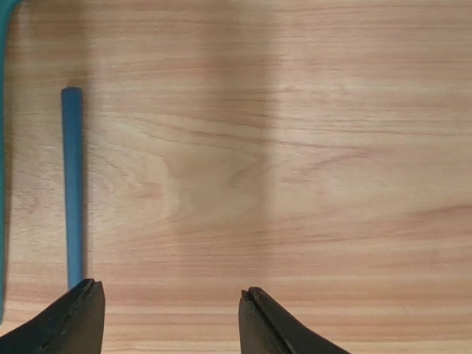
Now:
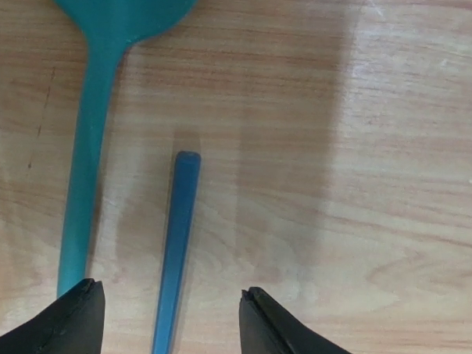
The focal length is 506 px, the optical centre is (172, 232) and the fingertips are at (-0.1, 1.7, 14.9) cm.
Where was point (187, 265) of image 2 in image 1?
[86, 188]
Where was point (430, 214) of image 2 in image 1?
[265, 120]
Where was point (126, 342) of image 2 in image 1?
[46, 271]
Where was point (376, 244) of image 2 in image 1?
[230, 152]
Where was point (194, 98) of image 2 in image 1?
[70, 43]
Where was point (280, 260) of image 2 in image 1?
[158, 175]
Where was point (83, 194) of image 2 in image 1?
out of view
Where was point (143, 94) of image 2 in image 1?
[32, 44]
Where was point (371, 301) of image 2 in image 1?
[237, 205]
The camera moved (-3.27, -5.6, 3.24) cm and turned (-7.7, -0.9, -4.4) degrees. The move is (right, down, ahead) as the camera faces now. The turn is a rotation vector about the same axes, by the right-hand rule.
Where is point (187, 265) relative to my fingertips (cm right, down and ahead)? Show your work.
Match in image 1: (86, 188)
Lens distortion: small
With the camera's turn undone = (86, 188) rotated by (7.7, 0.9, 4.4) degrees = (99, 112)
Parallax in y = 112 - 265 = -153 px
Pixels from centre = 112 - 232 = -120 px
Depth = (focal length · move down - pixels from centre · move ahead) / parallax = (506 · (-5.6) - (-120) · 3.24) / (-153) = (-2833.6 - (-388.8)) / (-153) = -2444.8 / (-153) = 16.0 cm
Right of the camera = (x - centre x) · depth / focal length = (187 - 172) · 16.0 / 506 = 0.5 cm
Down from the camera = (y - centre y) · depth / focal length = (265 - 232) · 16.0 / 506 = 1.0 cm
Offset = (right, down, depth) - fingertips = (0.5, 1.0, 16.0) - (-0.1, 1.7, 14.9) = (0.6, -0.7, 1.1) cm
Between the fingers? maybe
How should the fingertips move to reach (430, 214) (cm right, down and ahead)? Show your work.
Match in image 1: (265, 120)
Lens distortion: small
With the camera's turn undone = (265, 120) rotated by (7.7, 0.9, 4.4) degrees = (288, 54)
Parallax in y = 54 - 214 = -160 px
Pixels from centre = 54 - 232 = -178 px
Depth = (focal length · move down - pixels from centre · move ahead) / parallax = (506 · (-5.6) - (-178) · 3.24) / (-160) = (-2833.6 - (-576.72)) / (-160) = -2256.88 / (-160) = 14.1 cm
Right of the camera = (x - centre x) · depth / focal length = (430 - 172) · 14.1 / 506 = 7.2 cm
Down from the camera = (y - centre y) · depth / focal length = (214 - 232) · 14.1 / 506 = -0.5 cm
Offset = (right, down, depth) - fingertips = (7.2, -0.5, 14.1) - (-0.1, 1.7, 14.9) = (7.3, -2.2, -0.8) cm
Between the fingers? no
